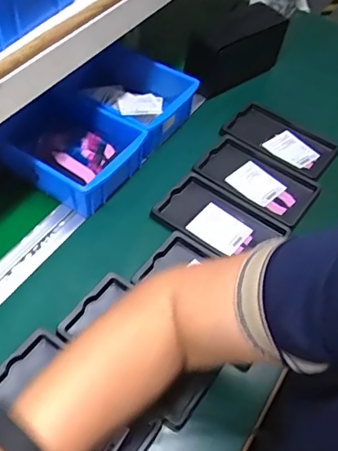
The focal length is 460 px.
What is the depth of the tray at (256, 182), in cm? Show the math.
Edges: (208, 152), (307, 209)
Real span ≈ 16.2 cm
Apparent span = √((307 - 208)² + (209 - 152)²) = 114 px
Distance from the camera = focal length × real span / apparent span = 460 × 16.2 / 114 = 65.4 cm
